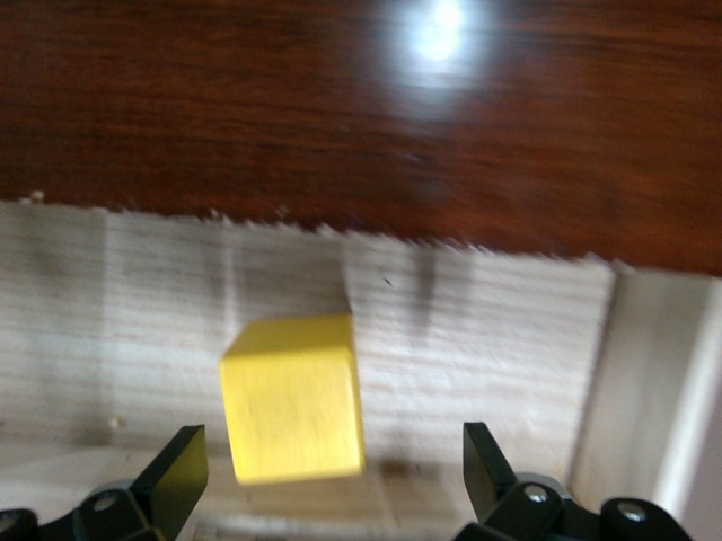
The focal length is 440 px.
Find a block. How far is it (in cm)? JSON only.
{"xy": [293, 398], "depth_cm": 15.0}
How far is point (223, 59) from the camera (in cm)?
10.3
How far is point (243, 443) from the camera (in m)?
0.151
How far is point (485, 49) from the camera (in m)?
0.105
